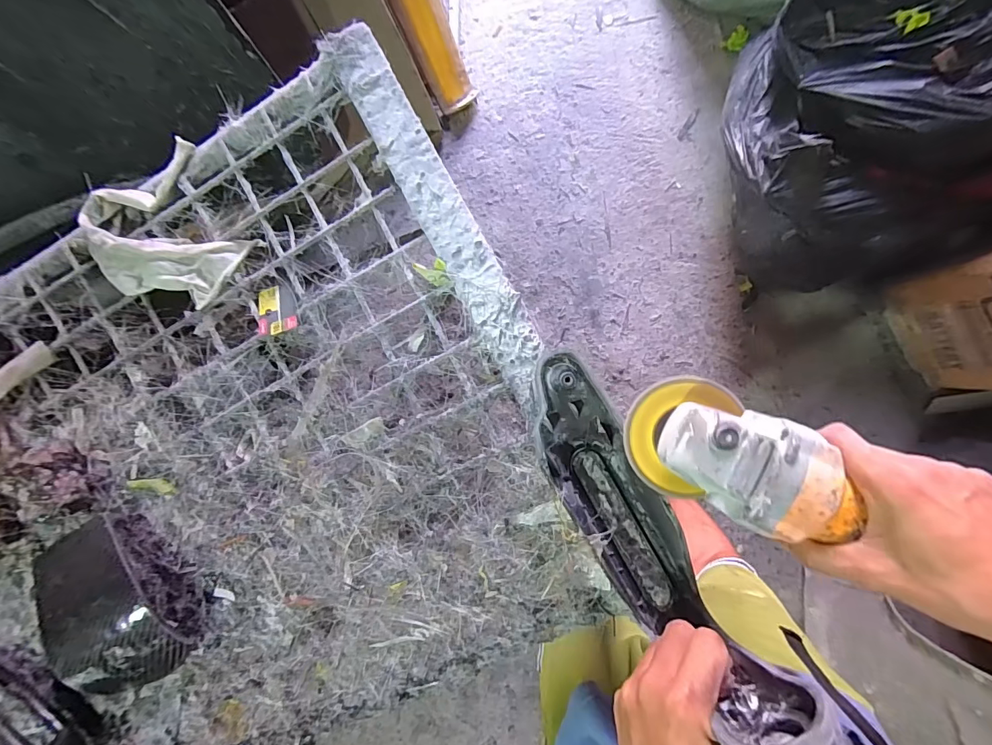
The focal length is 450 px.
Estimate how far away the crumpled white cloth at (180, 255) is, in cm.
46.6
